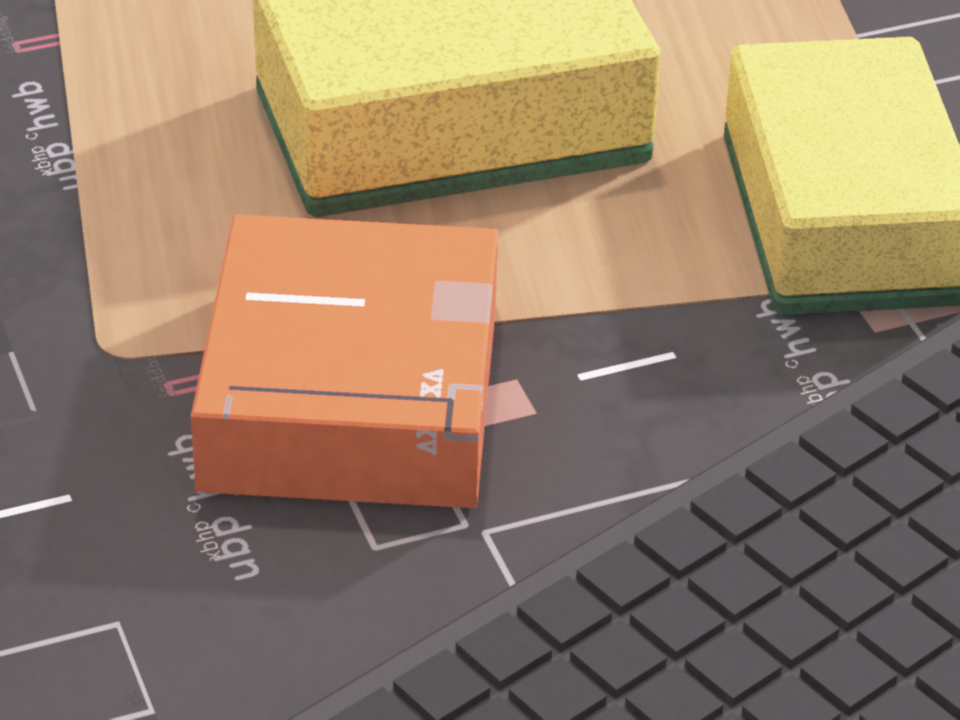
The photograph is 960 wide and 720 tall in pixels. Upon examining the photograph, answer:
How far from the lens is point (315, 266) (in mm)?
769

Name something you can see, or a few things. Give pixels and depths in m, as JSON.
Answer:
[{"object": "box", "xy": [347, 362], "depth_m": 0.740}]

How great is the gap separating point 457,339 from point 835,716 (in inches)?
5.80

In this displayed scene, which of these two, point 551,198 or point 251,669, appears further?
point 551,198

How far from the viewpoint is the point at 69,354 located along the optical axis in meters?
0.78

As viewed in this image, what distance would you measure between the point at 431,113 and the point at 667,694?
8.41 inches

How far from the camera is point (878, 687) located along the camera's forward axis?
0.67m

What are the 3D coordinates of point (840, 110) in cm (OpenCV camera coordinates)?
(10.1, -7.0, 81.7)

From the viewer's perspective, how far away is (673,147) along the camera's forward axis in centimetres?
85.8

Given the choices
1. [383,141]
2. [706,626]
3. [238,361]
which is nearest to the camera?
[706,626]

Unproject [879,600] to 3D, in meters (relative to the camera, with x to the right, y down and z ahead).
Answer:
(0.095, 0.057, 0.695)

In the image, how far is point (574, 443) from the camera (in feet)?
2.49

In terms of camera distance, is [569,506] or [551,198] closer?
[569,506]

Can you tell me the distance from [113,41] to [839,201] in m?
0.24

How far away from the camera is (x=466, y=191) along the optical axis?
83.8 cm

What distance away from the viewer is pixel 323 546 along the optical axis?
0.73m

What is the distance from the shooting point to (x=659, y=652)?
68.1cm

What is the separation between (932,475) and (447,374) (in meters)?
0.12
